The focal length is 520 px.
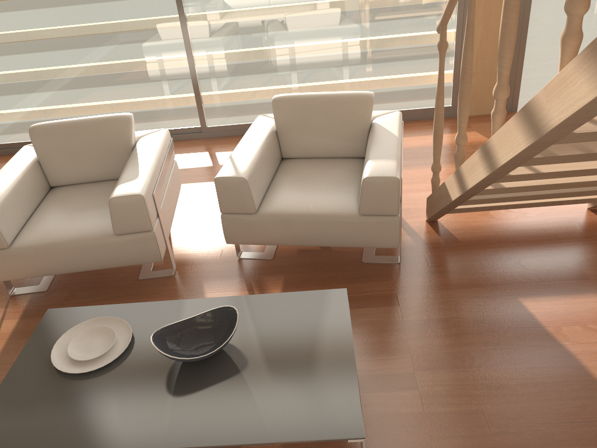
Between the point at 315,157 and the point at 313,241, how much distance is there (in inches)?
25.1

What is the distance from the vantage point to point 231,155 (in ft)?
8.83

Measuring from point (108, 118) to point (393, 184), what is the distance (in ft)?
5.45

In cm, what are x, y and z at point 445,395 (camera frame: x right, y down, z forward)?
(56, 66, 198)

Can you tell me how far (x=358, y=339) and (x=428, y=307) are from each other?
389mm

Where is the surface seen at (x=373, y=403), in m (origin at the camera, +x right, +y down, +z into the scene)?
(0.29, 0.69, 1.98)

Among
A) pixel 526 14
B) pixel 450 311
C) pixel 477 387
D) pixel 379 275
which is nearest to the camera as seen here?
pixel 477 387

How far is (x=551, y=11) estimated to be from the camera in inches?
157

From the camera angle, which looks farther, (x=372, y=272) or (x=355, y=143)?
(x=355, y=143)

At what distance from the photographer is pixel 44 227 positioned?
258cm

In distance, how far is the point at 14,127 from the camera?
451cm

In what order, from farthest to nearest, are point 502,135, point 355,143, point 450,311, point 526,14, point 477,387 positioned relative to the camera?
point 526,14 → point 355,143 → point 450,311 → point 477,387 → point 502,135

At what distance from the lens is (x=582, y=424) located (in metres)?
1.82

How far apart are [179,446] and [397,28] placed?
138 inches

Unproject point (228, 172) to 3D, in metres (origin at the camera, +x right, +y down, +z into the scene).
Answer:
(-0.34, -0.25, 2.51)

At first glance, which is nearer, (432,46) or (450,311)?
(450,311)

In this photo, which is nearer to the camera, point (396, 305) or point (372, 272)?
point (396, 305)

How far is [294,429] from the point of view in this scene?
156cm

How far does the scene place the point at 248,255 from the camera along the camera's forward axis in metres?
2.90

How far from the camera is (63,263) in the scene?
2.55m

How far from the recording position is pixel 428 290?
2515mm

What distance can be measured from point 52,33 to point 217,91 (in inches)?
53.3

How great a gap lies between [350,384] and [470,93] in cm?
129
